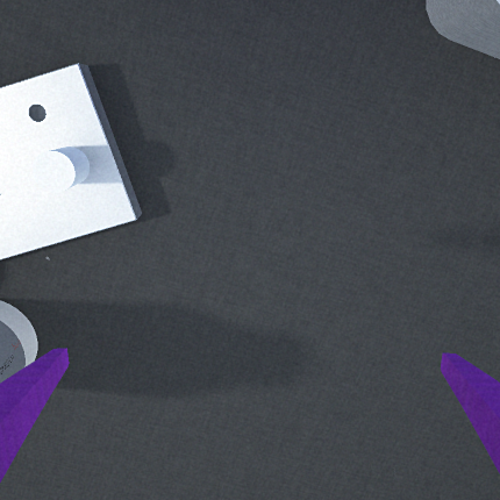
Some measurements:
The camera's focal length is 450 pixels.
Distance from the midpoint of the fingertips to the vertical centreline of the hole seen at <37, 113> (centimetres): 11
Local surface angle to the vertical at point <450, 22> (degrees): 0
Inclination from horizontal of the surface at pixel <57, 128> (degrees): 0
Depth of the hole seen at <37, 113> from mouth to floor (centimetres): 1
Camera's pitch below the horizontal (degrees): 72
